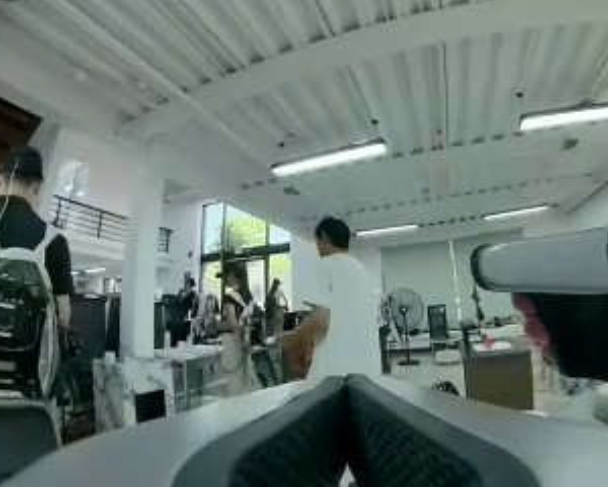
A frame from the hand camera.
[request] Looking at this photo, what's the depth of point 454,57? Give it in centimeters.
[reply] 188.5cm
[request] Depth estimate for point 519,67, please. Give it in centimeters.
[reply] 187.4cm
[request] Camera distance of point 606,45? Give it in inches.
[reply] 55.3in
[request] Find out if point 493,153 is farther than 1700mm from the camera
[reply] yes
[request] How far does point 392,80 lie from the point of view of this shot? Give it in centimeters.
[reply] 218.2cm
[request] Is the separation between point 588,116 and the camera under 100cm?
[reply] no
